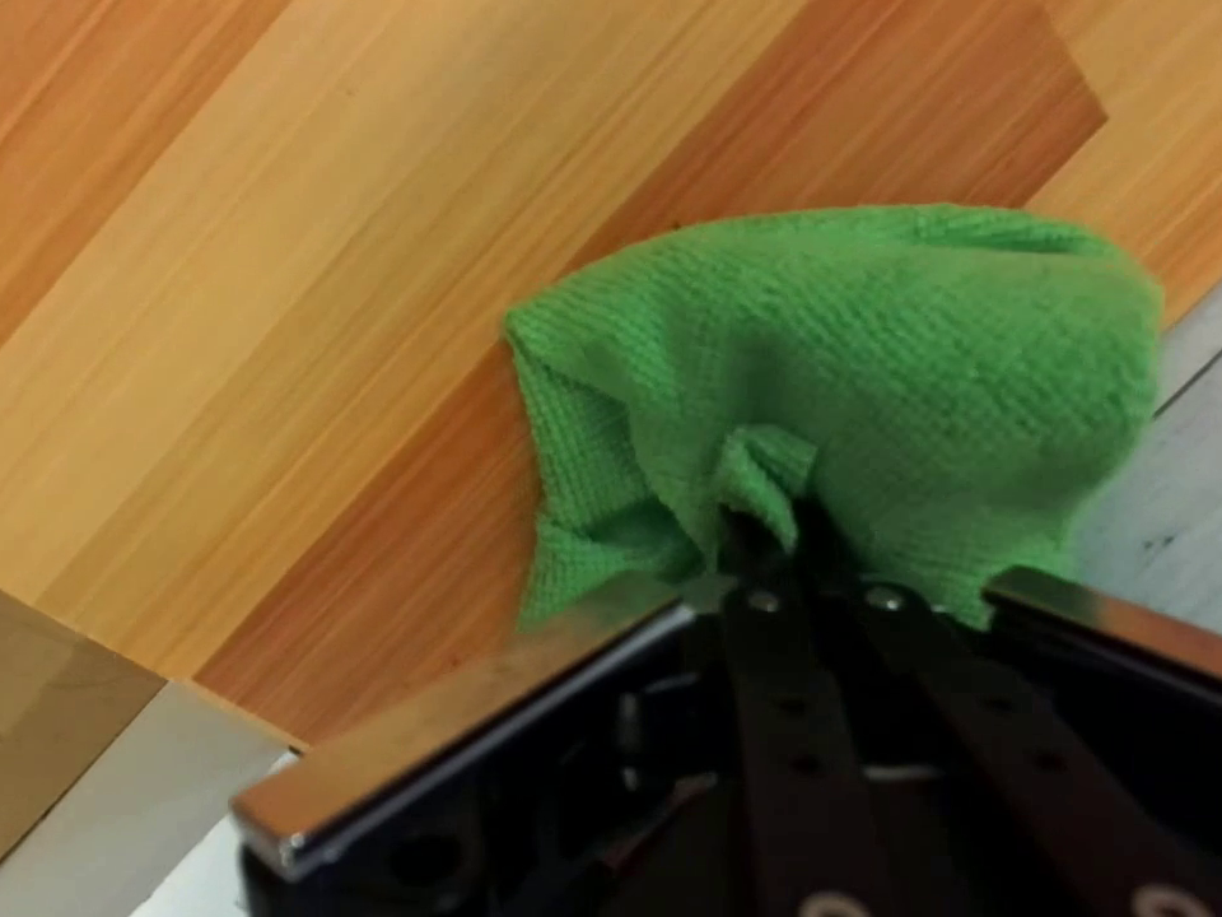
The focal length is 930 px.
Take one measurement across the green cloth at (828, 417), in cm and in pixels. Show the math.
Real span ~ 9.5 cm
Edges: (530, 419), (1153, 416)
Span in pixels = sqrt((1153 - 530)**2 + (419 - 416)**2) = 623 px
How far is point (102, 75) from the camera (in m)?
0.135
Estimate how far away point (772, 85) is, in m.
0.157
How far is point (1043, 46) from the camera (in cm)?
16.5
